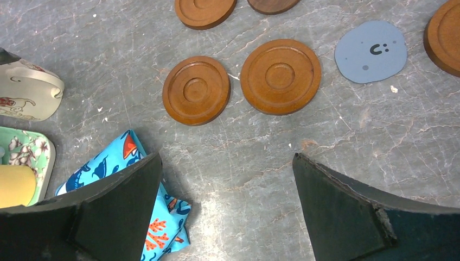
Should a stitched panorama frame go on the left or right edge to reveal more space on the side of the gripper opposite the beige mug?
Right
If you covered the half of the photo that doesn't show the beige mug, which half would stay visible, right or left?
Left
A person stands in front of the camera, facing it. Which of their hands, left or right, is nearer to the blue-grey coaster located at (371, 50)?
Left
